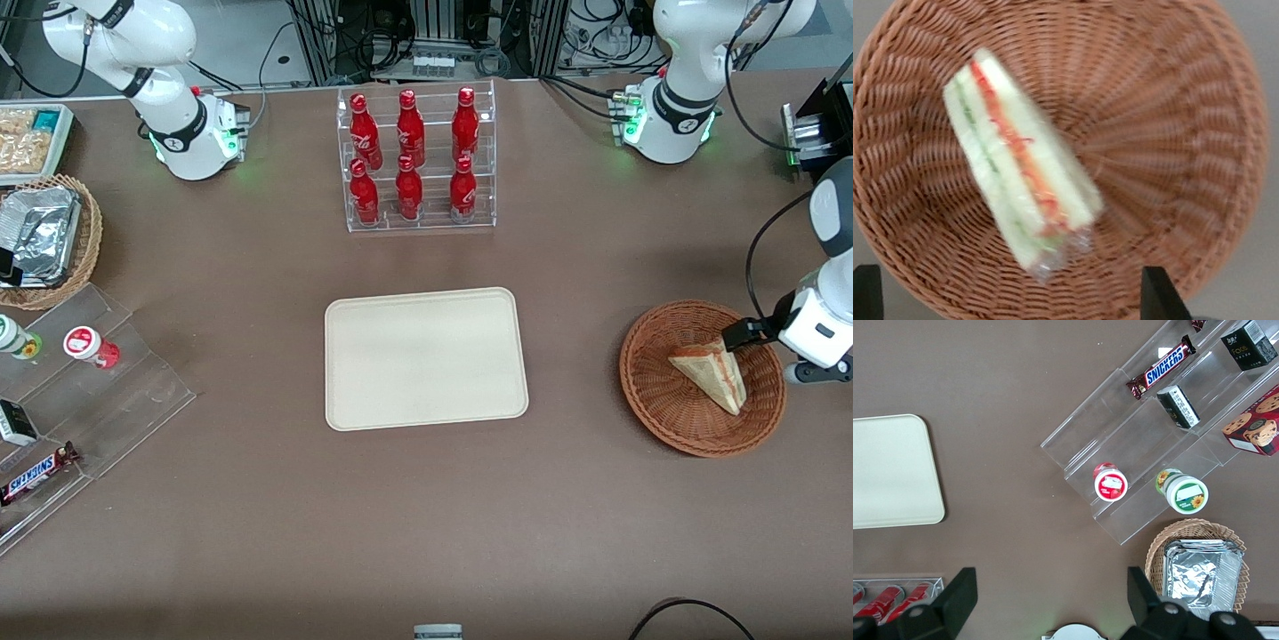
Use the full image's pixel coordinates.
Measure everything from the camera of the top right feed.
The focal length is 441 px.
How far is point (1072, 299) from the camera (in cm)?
35.0
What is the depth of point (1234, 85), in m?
0.292
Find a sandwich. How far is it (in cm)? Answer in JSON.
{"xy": [1020, 160], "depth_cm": 25.7}
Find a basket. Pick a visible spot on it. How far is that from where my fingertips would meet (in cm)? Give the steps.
Where the fingertips would meet: at (1014, 273), depth ≈ 16.3 cm
Basket: at (1169, 82), depth ≈ 33.4 cm
Forward = object depth - fingertip depth = 33.4 - 16.3 = 17.1 cm
Right of the fingertips ≈ 10.5 cm
Down from the fingertips ≈ -9.0 cm
Straight-line distance = √(forward² + right² + down²) = √(17.1² + 10.5² + (-9.0)²) = 22.0 cm
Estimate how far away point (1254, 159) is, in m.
0.299
